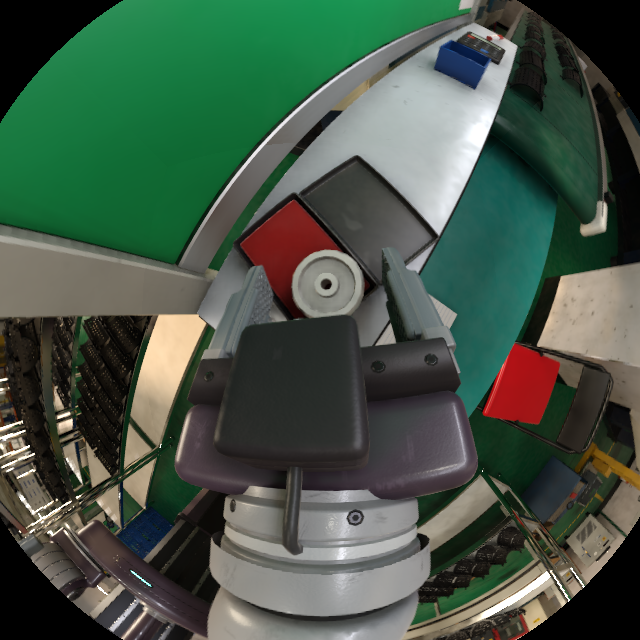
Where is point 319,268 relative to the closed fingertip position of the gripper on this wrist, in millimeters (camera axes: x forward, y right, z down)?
(3, -3, -3)

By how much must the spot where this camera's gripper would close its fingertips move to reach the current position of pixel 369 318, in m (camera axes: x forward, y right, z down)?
(0.028, 0.038, 0.032)

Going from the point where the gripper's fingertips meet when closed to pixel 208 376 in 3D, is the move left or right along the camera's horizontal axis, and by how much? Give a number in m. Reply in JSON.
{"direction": "left", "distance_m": 0.044}

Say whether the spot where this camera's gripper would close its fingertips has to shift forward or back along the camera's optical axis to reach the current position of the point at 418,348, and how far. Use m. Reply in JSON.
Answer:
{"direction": "back", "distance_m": 0.085}

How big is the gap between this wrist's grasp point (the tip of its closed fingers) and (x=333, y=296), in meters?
0.02

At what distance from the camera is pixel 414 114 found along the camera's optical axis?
0.17m

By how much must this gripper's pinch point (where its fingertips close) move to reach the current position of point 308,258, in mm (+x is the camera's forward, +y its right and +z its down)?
(-1, -11, -10)

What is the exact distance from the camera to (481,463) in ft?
3.70

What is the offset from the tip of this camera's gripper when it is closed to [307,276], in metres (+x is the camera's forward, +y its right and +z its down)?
(0.004, -0.012, 0.002)

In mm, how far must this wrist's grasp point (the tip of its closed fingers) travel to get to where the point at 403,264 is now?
56

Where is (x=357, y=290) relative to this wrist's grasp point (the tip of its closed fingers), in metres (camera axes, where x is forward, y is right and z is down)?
(-0.006, 0.022, 0.014)

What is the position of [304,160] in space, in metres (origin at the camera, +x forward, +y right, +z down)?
(0.186, -0.015, -0.159)

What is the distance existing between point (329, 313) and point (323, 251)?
0.142 ft

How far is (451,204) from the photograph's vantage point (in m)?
0.17

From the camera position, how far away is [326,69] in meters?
0.12

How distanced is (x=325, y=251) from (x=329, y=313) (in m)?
0.04

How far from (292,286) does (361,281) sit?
0.05 meters

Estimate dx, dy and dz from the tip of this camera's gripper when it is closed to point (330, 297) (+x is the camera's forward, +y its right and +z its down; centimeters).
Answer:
(0.1, 0.5, 1.8)

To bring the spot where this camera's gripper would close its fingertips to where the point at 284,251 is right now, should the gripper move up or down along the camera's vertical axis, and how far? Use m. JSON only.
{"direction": "up", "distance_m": 0.022}

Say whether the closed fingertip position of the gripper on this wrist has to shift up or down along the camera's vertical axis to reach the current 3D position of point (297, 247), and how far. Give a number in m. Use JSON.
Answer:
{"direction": "up", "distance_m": 0.025}
